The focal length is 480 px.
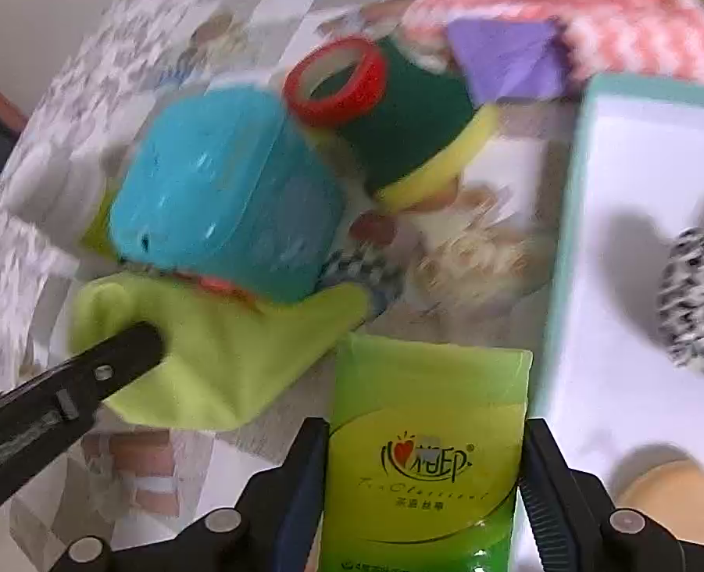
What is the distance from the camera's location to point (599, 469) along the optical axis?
15.7cm

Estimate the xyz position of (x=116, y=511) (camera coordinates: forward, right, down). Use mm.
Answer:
(250, -152, 136)

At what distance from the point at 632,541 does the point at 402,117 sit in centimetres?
20.4

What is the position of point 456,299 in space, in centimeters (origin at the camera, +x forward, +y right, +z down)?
(20.9, 4.6, 0.6)

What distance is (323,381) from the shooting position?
0.222 m

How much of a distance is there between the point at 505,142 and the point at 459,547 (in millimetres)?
194

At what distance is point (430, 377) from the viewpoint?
0.108 metres

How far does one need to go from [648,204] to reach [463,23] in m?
0.131

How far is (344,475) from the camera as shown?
0.341ft

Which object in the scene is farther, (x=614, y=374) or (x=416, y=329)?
(x=416, y=329)

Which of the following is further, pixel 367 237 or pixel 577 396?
pixel 367 237

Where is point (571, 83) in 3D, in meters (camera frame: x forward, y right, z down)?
(0.202, 0.104, -0.101)

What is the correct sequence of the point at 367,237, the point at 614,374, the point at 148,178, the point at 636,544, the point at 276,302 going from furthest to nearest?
the point at 367,237
the point at 276,302
the point at 148,178
the point at 614,374
the point at 636,544

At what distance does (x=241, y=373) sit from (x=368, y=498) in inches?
4.51

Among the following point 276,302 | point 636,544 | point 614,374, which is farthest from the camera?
point 276,302

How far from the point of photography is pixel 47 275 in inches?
14.53

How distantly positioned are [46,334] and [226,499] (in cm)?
23.3

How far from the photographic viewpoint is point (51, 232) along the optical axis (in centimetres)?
25.3

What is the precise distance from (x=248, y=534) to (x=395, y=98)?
209 millimetres

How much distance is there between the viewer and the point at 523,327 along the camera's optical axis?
0.630ft

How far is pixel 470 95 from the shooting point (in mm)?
210

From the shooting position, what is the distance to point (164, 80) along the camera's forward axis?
397 mm

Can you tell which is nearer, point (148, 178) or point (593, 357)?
point (593, 357)
